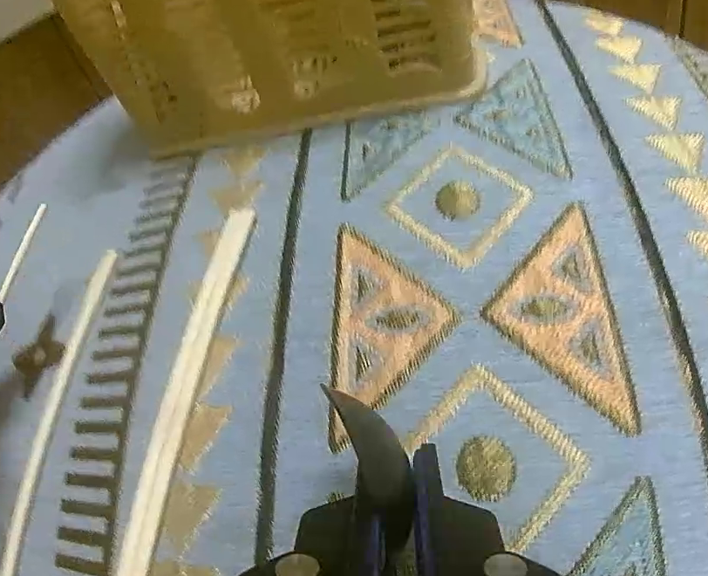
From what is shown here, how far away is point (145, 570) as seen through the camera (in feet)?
0.49

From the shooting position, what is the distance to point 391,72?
22.7 cm

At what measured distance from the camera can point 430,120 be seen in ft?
0.76

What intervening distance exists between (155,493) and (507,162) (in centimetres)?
18.0

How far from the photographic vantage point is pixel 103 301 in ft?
0.75

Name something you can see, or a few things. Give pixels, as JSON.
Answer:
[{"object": "black spoon", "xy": [375, 454]}]

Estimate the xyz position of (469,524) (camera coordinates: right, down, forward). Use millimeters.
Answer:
(20, 41, 86)

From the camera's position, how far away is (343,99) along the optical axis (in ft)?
0.79

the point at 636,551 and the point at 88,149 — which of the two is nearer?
the point at 636,551

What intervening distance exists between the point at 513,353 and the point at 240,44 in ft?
0.57

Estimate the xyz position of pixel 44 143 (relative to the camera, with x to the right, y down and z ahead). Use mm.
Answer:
(-377, -181, 558)

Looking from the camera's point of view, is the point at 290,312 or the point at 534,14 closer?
the point at 290,312

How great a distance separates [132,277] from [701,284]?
229mm

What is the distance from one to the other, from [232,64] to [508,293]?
16.0cm

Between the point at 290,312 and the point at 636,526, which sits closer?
the point at 636,526

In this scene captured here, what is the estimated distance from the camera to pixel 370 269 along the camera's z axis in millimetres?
193

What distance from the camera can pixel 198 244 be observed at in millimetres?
229

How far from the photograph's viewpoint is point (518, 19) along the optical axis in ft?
0.88
